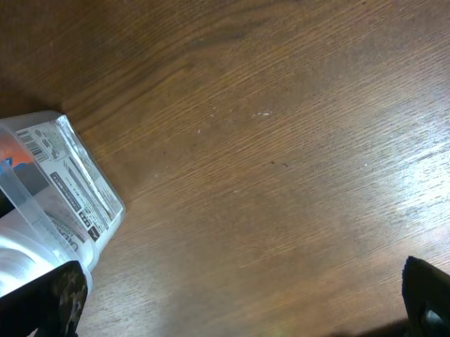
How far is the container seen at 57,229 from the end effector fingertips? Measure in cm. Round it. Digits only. 14
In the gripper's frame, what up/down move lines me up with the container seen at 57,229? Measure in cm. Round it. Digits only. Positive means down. 4
